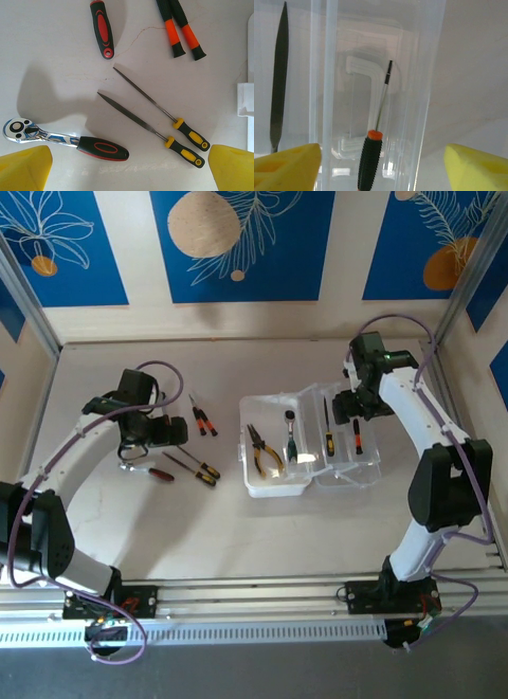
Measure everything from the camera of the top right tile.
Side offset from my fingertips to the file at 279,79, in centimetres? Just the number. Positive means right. -13.4
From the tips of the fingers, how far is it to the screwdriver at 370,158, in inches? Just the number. 0.8
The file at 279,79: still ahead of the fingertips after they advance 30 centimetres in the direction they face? no
